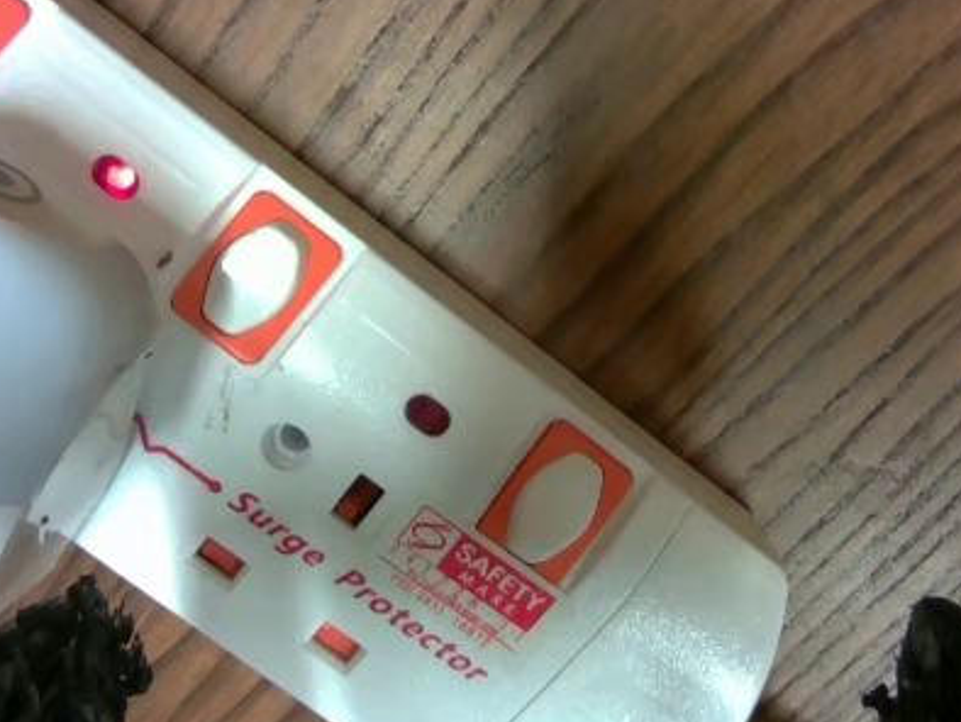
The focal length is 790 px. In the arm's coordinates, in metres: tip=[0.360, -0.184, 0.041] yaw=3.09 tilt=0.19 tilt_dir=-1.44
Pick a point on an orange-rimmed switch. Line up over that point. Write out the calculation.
Orange-rimmed switch: at (557, 503)
Spot straight below the gripper: (525, 542)
Offset right in the picture: about 0.005 m
Offset up in the picture: about 0.005 m
Picture right, in the arm's axes = (cos(yaw), sin(yaw)) = (cos(3.09), sin(3.09)) = (-0.999, 0.052)
Picture up, in the arm's axes = (-sin(yaw), cos(yaw)) = (-0.052, -0.999)
Move = offset right * picture right + offset up * picture up = 0.005 * (-0.999, 0.052) + 0.005 * (-0.052, -0.999) = (-0.005, -0.005) m
New position = tip + move = (0.360, -0.184) + (-0.005, -0.005) = (0.355, -0.189) m
Distance to move = sqrt((-0.005)^2 + (-0.005)^2) = 0.007 m
Already lined up (within 0.02 m)? 0.007 < 0.02, so yes
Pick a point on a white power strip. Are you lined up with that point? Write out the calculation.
White power strip: at (393, 508)
Spot straight below the gripper: (525, 542)
Offset right in the picture: about -0.019 m
Offset up in the picture: about 0.004 m
Picture right, in the arm's axes = (cos(yaw), sin(yaw)) = (cos(3.09), sin(3.09)) = (-0.999, 0.052)
Picture up, in the arm's axes = (-sin(yaw), cos(yaw)) = (-0.052, -0.999)
Move = offset right * picture right + offset up * picture up = -0.019 * (-0.999, 0.052) + 0.004 * (-0.052, -0.999) = (0.019, -0.005) m
New position = tip + move = (0.360, -0.184) + (0.019, -0.005) = (0.379, -0.189) m
Distance to move = sqrt(0.019^2 + (-0.005)^2) = 0.01965 m
Lined up (within 0.02 m)? 0.01965 < 0.02, so yes
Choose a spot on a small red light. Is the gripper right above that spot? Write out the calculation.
Small red light: at (118, 179)
Spot straight below the gripper: (525, 542)
Offset right in the picture: about -0.057 m
Offset up in the picture: about 0.052 m
Picture right, in the arm's axes = (cos(yaw), sin(yaw)) = (cos(3.09), sin(3.09)) = (-0.999, 0.052)
Picture up, in the arm's axes = (-sin(yaw), cos(yaw)) = (-0.052, -0.999)
Move = offset right * picture right + offset up * picture up = -0.057 * (-0.999, 0.052) + 0.052 * (-0.052, -0.999) = (0.054, -0.055) m
New position = tip + move = (0.360, -0.184) + (0.054, -0.055) = (0.414, -0.239) m
Distance to move = sqrt(0.054^2 + (-0.055)^2) = 0.077 m
Lined up (within 0.02 m)? 0.077 >= 0.02, so no
